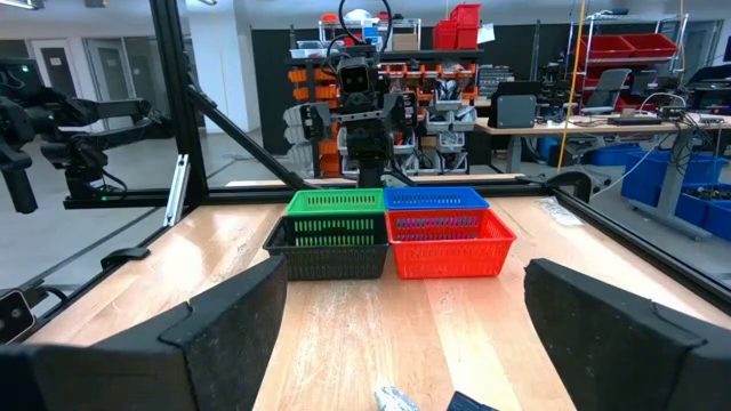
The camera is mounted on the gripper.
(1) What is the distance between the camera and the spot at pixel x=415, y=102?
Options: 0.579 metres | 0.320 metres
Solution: 0.579 metres
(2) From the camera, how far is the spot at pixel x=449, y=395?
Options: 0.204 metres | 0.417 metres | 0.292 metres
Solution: 0.292 metres
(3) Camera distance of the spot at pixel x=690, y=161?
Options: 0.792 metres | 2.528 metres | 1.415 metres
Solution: 2.528 metres
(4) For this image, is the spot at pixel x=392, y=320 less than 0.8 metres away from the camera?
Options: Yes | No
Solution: Yes
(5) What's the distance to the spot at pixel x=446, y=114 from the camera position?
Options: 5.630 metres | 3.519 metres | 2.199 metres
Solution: 2.199 metres
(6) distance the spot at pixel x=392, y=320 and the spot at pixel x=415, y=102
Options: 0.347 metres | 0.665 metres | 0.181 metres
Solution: 0.347 metres
